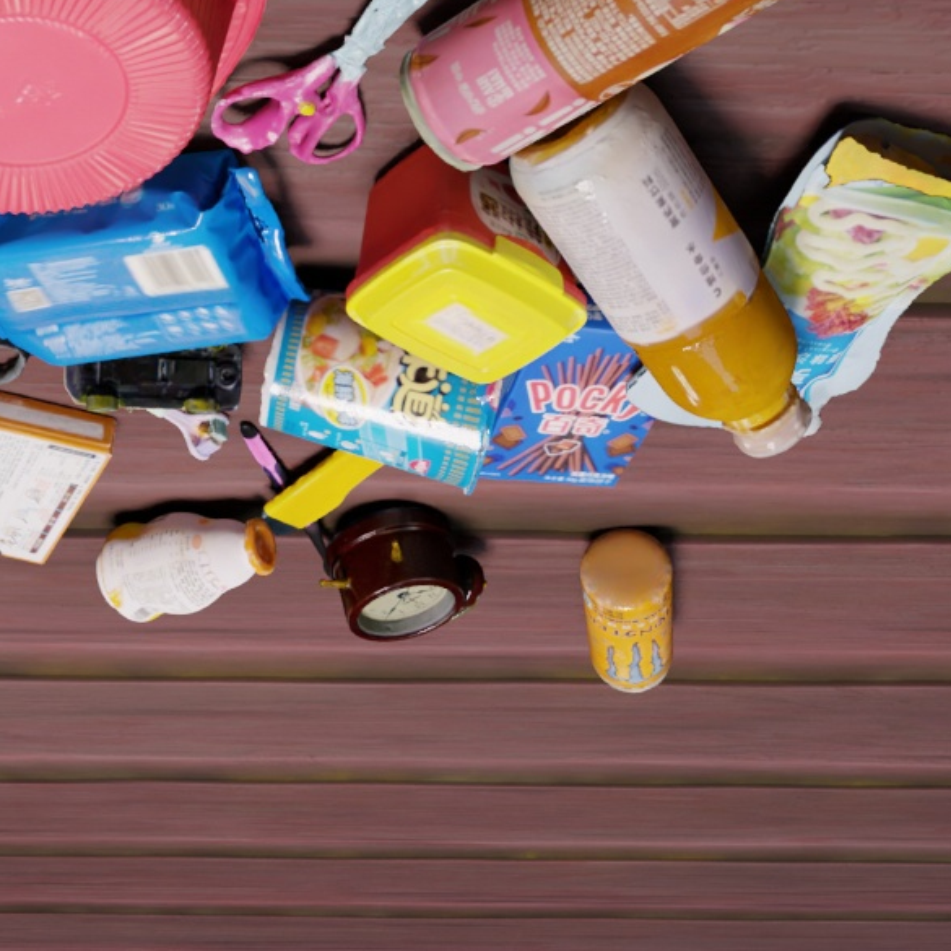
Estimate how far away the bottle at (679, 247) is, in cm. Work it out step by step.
Edges: (572, 121), (790, 449)
Real size ≈ 16.9 cm
Apparent size = √((790 - 572)² + (449 - 121)²) = 394 px
Focal length ≈ 1490 px
Distance from the camera = focal length · real size / apparent size = 1490 · 16.9 / 394 = 63.9 cm
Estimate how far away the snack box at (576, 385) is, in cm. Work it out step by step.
Edges: (587, 307), (587, 485)
Real size ≈ 9.5 cm
Apparent size = 485 - 307 = 178 px
Distance from the camera = focal length · real size / apparent size = 1490 · 9.5 / 178 = 79.5 cm
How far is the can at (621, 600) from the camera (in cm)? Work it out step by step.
Edges: (627, 528), (627, 693)
Real size ≈ 11.0 cm
Apparent size = 693 - 528 = 165 px
Distance from the camera = focal length · real size / apparent size = 1490 · 11.0 / 165 = 99.3 cm
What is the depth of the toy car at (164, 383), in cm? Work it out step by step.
Edges: (69, 395), (243, 374)
Real size ≈ 9.0 cm
Apparent size = √((243 - 69)² + (395 - 374)²) = 175 px
Distance from the camera = focal length · real size / apparent size = 1490 · 9.0 / 175 = 76.6 cm
